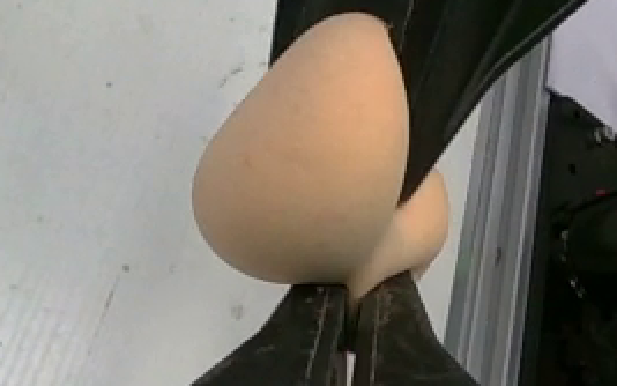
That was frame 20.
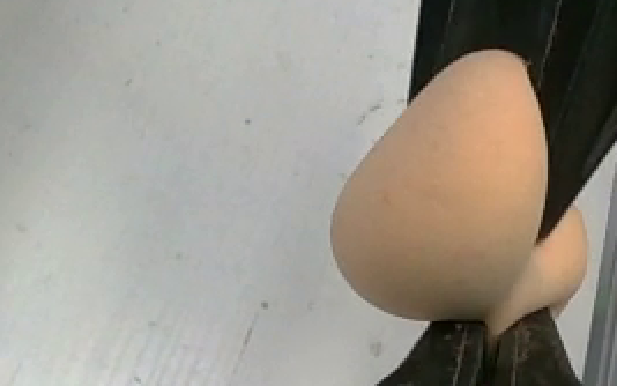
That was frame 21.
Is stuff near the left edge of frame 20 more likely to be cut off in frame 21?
no
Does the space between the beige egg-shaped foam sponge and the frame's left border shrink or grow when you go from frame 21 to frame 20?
shrink
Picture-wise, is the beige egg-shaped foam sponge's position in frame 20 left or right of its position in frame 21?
left
